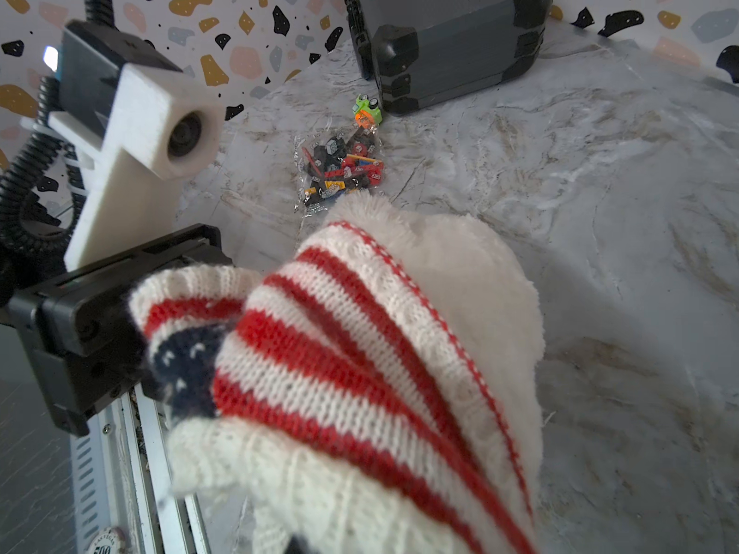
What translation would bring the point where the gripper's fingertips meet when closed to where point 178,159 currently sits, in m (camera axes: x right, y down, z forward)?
(-0.066, -0.093, 0.022)

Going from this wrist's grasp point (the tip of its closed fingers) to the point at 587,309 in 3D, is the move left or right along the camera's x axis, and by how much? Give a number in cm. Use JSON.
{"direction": "right", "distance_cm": 21.1}

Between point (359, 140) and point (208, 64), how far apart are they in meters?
0.350

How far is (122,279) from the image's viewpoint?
0.116m

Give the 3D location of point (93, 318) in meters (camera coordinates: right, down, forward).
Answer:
(-0.101, 0.014, 0.105)

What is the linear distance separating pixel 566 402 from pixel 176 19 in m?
0.709

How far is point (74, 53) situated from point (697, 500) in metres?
0.423

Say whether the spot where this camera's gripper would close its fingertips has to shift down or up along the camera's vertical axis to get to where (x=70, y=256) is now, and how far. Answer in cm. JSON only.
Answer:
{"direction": "up", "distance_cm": 5.8}

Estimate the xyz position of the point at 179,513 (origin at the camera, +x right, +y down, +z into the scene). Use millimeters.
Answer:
(-184, 214, 288)

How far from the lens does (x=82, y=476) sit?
314mm

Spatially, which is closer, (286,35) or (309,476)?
(309,476)

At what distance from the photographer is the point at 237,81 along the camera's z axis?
577mm

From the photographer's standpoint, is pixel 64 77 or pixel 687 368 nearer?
pixel 64 77

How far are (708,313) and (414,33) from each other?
396 millimetres

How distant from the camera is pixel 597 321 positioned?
1.007 ft

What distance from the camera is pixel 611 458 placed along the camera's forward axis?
0.262m

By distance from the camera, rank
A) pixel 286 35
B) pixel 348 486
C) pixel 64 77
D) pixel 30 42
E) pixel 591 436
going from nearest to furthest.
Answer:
pixel 348 486, pixel 64 77, pixel 591 436, pixel 30 42, pixel 286 35

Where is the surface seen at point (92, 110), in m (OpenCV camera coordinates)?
(-0.099, -0.056, 0.102)

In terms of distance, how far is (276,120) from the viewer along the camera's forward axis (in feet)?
1.714

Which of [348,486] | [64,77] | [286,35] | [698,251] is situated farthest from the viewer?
[286,35]

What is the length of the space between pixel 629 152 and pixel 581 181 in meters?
0.064

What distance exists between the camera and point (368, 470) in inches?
2.52

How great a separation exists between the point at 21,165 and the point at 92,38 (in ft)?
0.212

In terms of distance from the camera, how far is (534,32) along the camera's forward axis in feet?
1.318

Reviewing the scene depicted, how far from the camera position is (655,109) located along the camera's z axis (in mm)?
398

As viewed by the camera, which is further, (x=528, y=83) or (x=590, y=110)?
(x=528, y=83)

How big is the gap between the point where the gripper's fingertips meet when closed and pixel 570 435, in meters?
0.257
